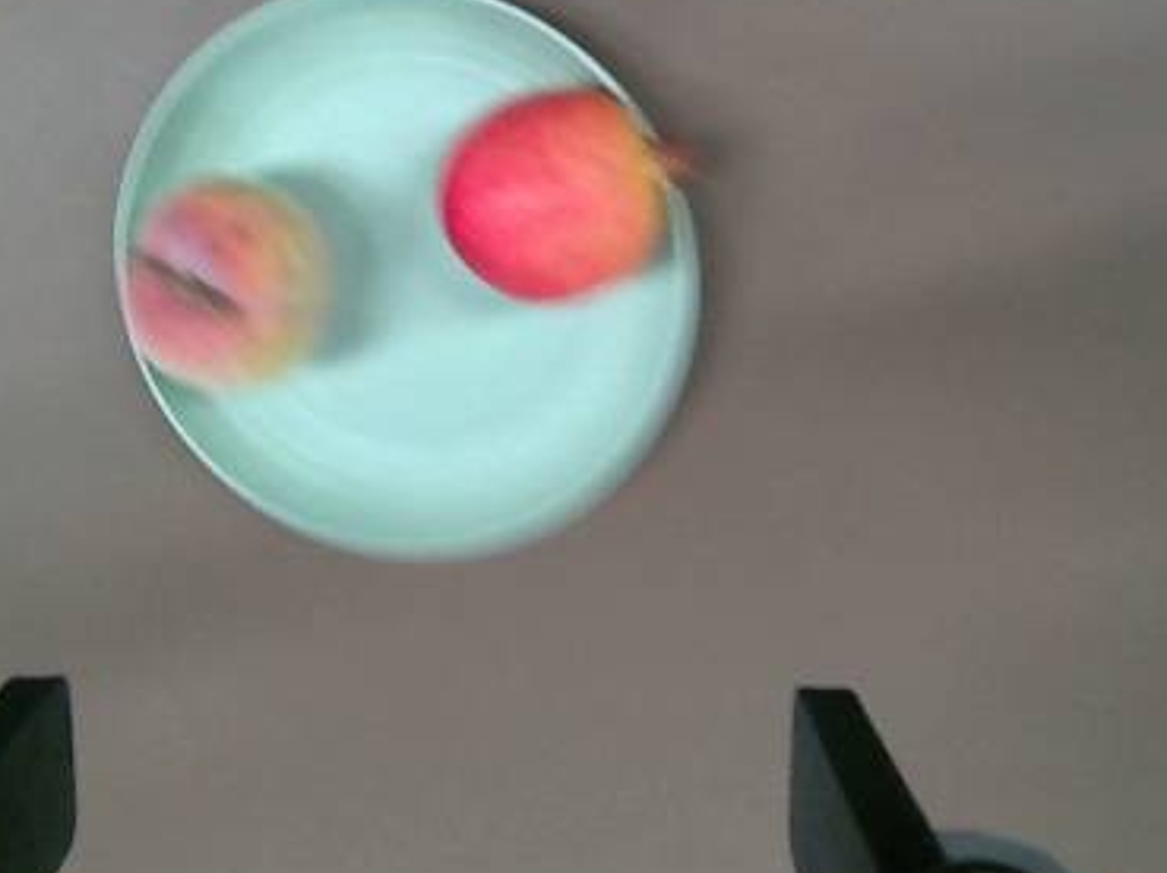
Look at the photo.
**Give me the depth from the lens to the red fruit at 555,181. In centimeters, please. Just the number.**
40.6

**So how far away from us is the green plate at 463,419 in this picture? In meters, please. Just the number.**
0.501

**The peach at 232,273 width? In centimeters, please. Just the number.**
7.4

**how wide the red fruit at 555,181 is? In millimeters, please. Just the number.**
73

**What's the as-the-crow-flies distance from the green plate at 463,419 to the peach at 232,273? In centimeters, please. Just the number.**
11.6

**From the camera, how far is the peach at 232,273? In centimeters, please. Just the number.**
44.3

